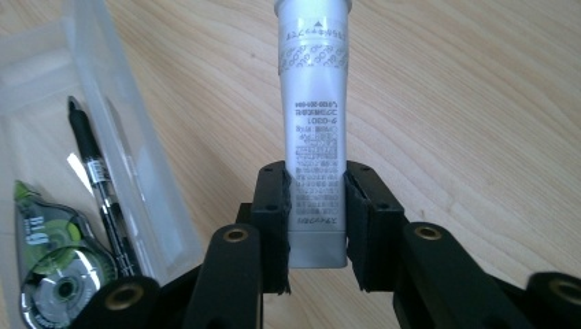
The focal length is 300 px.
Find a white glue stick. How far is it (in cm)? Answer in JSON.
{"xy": [313, 37], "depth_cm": 8.8}
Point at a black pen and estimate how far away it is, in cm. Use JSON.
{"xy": [97, 173], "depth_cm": 18.9}
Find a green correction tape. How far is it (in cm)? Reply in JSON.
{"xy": [67, 265], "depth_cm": 16.6}
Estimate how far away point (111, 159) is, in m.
0.20
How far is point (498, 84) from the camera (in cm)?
22.0
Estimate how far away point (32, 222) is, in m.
0.17
